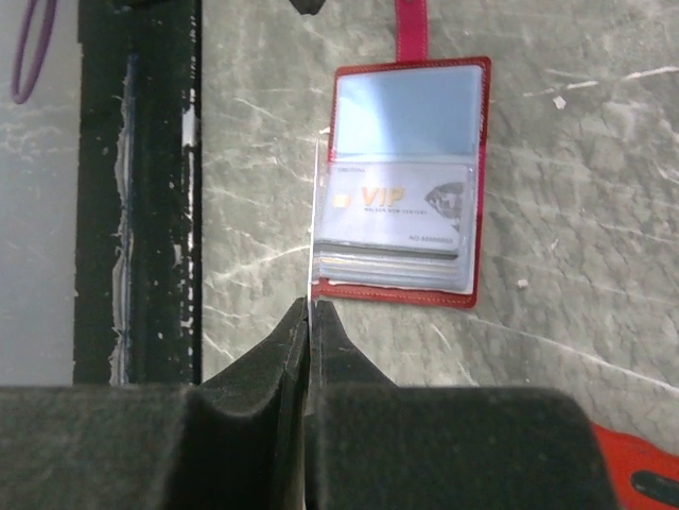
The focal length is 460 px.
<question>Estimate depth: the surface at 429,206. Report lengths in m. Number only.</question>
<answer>0.276</answer>
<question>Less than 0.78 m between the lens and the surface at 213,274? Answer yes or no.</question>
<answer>yes</answer>
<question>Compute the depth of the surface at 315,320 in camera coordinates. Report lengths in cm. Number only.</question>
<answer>12.1</answer>
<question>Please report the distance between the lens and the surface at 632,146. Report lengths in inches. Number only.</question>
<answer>10.4</answer>
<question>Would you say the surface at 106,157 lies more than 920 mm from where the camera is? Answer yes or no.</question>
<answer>no</answer>
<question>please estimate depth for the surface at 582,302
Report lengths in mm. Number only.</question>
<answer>263</answer>
